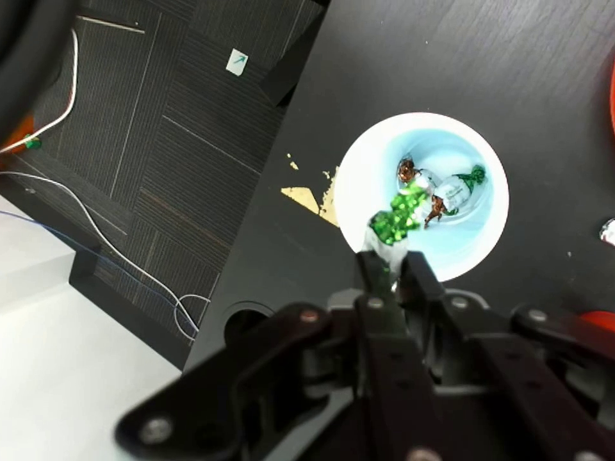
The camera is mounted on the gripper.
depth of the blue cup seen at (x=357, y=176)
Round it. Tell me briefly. Depth: 0.28 m.
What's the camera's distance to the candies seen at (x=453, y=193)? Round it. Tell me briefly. About 0.34 m.
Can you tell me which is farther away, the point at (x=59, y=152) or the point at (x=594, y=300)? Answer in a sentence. It's the point at (x=59, y=152).
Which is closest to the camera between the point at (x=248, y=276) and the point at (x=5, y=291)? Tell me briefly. The point at (x=248, y=276), it seems.
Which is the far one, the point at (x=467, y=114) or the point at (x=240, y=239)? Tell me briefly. the point at (x=240, y=239)
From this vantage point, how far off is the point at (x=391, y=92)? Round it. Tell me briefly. 0.37 m, roughly.
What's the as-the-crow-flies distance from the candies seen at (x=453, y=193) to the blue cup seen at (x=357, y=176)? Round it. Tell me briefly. Best guess: 0.10 m.
